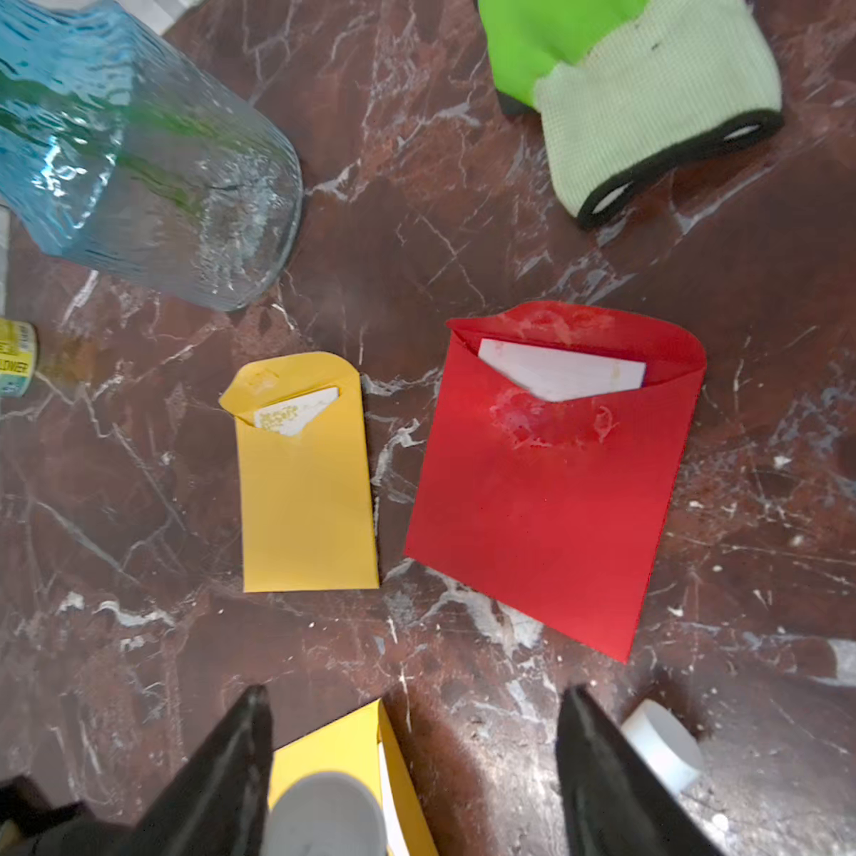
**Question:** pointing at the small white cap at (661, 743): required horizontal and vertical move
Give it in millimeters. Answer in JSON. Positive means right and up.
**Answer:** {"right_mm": 83, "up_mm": -71}

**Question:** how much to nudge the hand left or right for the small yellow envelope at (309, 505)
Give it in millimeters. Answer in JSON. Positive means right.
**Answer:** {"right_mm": -62}

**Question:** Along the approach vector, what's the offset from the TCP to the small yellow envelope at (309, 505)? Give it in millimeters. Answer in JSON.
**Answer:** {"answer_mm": 175}

